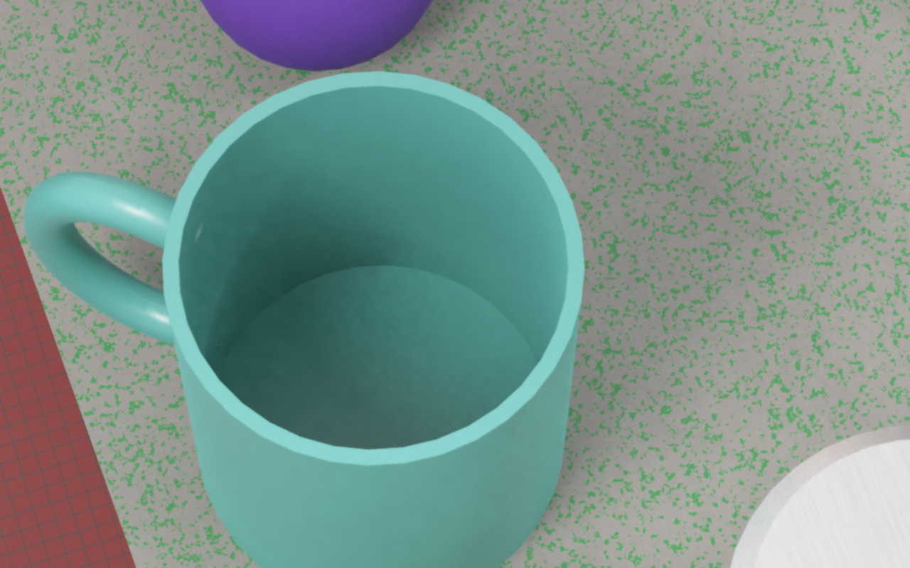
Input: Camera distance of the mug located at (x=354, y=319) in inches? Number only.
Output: 29.2
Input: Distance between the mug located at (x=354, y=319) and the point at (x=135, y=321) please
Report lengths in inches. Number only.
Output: 2.0
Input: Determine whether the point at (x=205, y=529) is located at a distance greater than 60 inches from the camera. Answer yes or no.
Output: no
